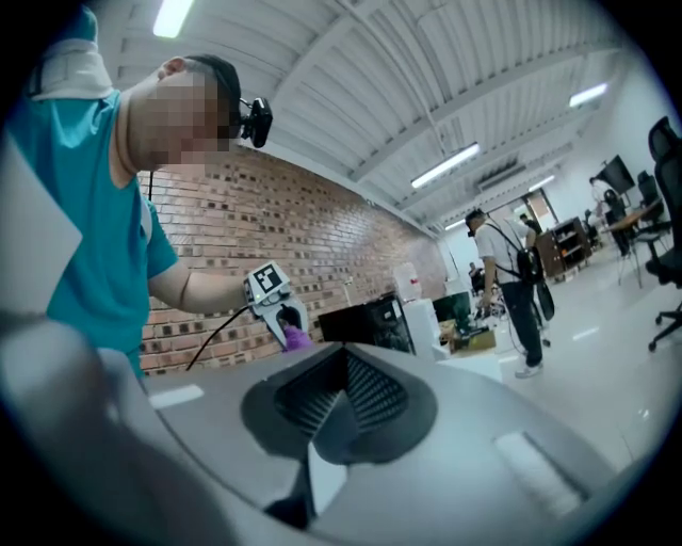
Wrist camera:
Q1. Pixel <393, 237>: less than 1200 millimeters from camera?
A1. no

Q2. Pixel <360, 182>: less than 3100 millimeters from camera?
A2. yes

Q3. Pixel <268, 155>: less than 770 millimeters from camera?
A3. no

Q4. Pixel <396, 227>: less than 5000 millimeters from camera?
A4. yes

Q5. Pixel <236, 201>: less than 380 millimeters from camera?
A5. no

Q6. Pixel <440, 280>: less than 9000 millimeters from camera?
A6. yes

